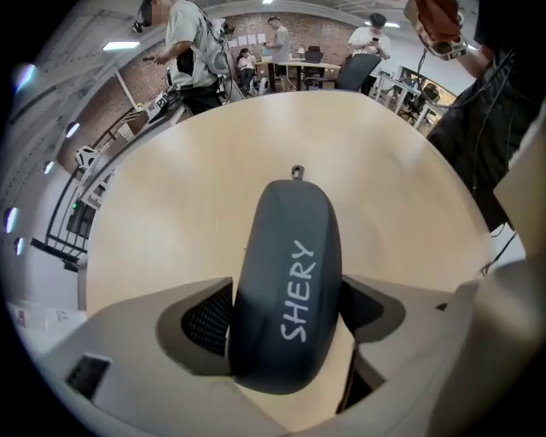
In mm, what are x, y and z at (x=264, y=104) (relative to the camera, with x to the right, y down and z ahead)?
(-32, -312, 292)

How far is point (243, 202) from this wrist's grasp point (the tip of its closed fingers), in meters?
0.135

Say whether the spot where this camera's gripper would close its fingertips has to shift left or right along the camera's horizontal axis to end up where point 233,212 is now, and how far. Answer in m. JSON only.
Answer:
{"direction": "left", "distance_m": 0.077}

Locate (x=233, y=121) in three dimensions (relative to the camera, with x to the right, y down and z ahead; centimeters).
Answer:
(-10.9, -23.9, 27.3)

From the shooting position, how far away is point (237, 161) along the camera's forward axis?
0.759ft

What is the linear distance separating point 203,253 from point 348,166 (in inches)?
11.60

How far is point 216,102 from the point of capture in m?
0.668

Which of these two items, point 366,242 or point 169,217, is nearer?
point 366,242

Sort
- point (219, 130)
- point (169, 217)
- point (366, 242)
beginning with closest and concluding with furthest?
1. point (366, 242)
2. point (169, 217)
3. point (219, 130)

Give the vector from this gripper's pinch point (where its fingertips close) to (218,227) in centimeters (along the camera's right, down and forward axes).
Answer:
(-9.9, -3.5, 8.3)

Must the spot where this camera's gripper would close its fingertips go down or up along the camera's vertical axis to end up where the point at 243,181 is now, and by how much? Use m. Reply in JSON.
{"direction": "up", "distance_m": 0.114}

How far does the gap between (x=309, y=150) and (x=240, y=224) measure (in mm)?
190

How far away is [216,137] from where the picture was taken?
0.258 meters

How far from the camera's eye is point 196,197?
213mm

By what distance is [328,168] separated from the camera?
0.709ft

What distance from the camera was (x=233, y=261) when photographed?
6.92 inches

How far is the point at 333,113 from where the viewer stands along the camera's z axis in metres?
0.274

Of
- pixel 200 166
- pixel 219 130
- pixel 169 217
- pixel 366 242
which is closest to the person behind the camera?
pixel 366 242

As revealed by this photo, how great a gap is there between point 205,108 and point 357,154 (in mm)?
966

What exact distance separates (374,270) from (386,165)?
0.220 metres

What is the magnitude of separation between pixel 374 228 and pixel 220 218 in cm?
25.0

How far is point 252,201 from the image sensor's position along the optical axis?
20.4 cm

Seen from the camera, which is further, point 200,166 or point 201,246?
point 200,166

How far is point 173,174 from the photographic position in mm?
235

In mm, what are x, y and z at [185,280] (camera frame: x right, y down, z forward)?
(-145, 103, 168)

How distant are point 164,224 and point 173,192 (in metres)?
0.069

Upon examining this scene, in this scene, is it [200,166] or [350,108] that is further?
[350,108]
